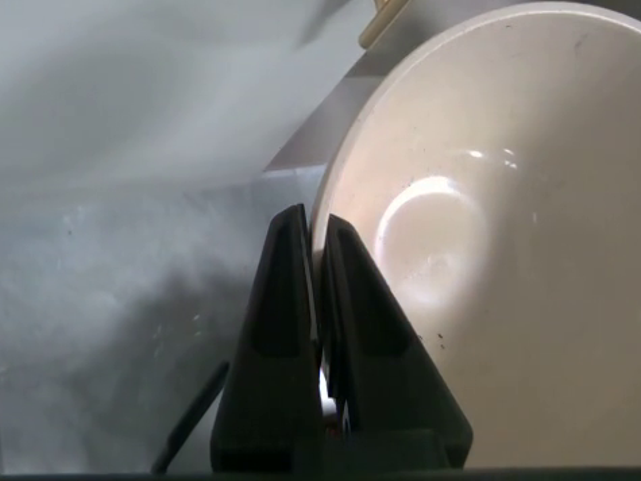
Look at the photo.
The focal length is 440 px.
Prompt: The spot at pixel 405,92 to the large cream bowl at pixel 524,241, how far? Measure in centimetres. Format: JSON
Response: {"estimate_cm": 10.0}

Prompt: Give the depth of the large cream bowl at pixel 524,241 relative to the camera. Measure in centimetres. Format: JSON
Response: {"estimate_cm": 21.1}

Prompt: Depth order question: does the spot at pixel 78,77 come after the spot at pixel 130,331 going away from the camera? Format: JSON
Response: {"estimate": false}

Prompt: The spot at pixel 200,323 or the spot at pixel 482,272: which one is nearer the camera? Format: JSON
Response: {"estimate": "spot at pixel 482,272"}

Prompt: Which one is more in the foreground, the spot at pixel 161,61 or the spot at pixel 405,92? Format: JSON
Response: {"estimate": "spot at pixel 405,92"}

